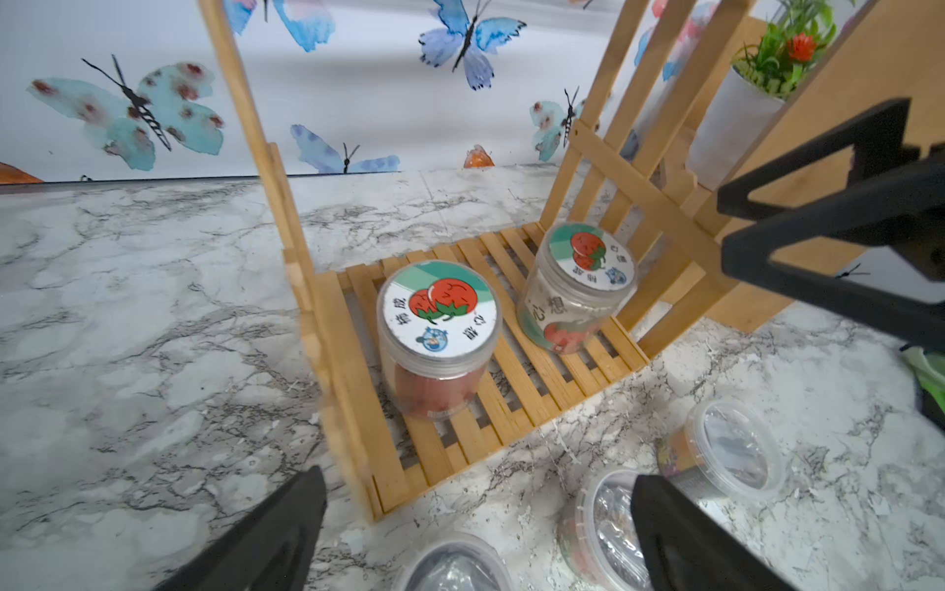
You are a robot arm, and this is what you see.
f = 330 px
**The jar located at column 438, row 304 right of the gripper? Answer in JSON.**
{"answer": false}

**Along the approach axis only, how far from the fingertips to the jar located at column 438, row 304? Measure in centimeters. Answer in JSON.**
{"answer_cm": 13.2}

